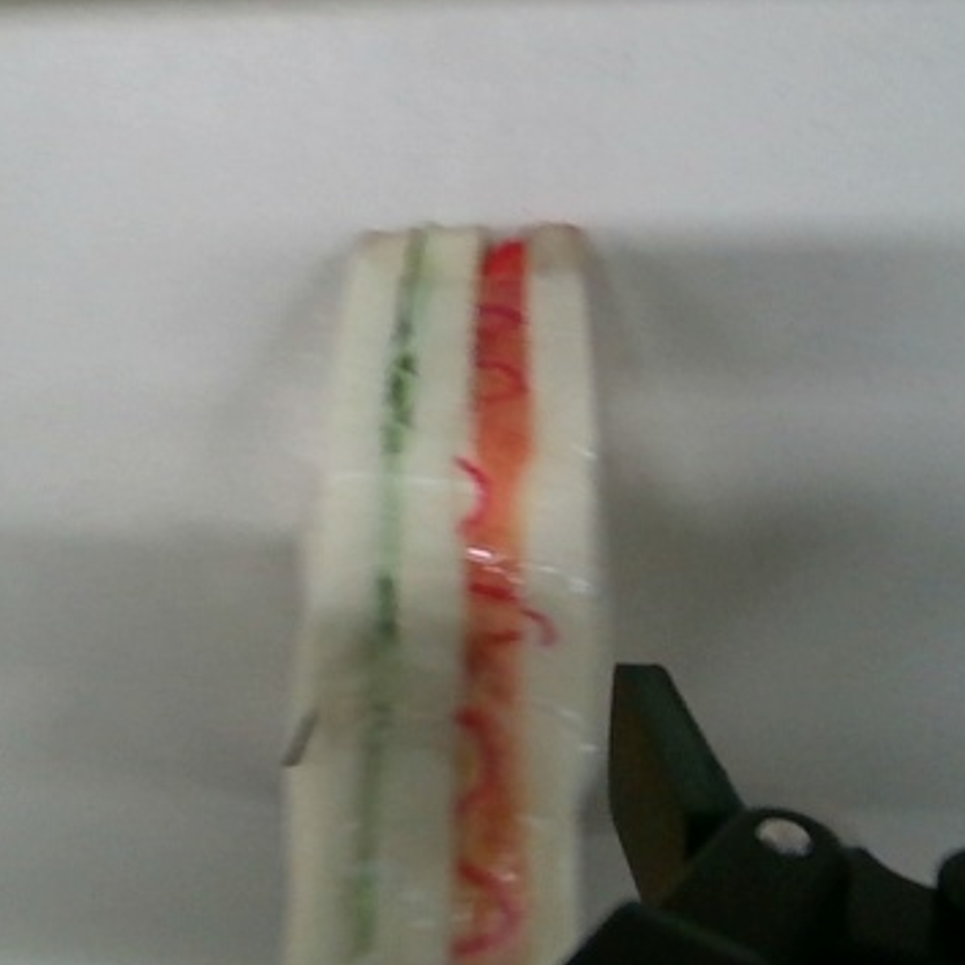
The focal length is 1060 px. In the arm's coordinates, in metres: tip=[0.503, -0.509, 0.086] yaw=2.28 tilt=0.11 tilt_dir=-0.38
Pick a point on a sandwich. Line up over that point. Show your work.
Sandwich: pixel (448, 595)
Spot straight below the gripper: (318, 644)
Gap right in the picture ≈ 0.022 m
Gap up in the picture ≈ 0.009 m
Picture right, in the arm's axes = (cos(yaw), sin(yaw)) = (cos(2.28), sin(2.28)) = (-0.651, 0.759)
Picture up, in the arm's axes = (-sin(yaw), cos(yaw)) = (-0.759, -0.651)
Move = gap right × picture right + gap up × picture up = 0.022 × (-0.651, 0.759) + 0.009 × (-0.759, -0.651) = (-0.021, 0.011) m
New position = tip + move = (0.503, -0.509) + (-0.021, 0.011) = (0.482, -0.498) m
Distance to move = √((-0.021)² + 0.011²) = 0.024 m
Lined up before the move (within 0.02 m)? 0.024 ≥ 0.02, so no
